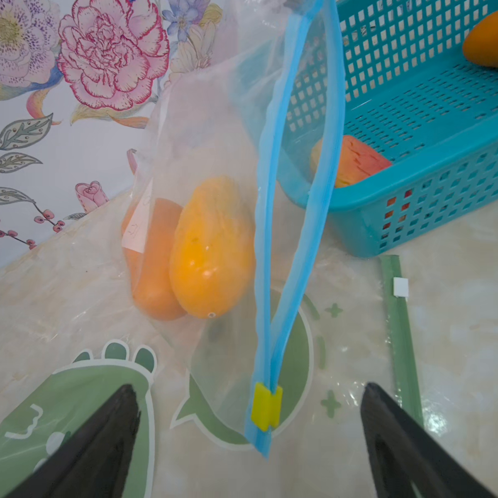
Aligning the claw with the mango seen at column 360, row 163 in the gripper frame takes 8.3 cm to the right and 4.3 cm up.
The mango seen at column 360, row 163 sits 17.6 cm from the gripper's fingertips.
